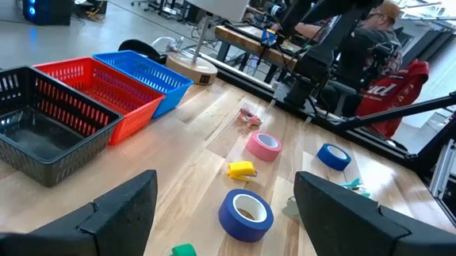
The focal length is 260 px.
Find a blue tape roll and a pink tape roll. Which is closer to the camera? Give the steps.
Blue tape roll: at (245, 228), depth ≈ 28.5 cm
Pink tape roll: at (264, 145), depth ≈ 45.7 cm
Comparison: 28.5 < 45.7
Closer: blue tape roll
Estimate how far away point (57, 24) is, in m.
3.215
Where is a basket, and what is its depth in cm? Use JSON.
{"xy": [32, 120], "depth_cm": 33.8}
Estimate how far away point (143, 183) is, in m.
0.091
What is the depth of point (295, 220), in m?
0.357
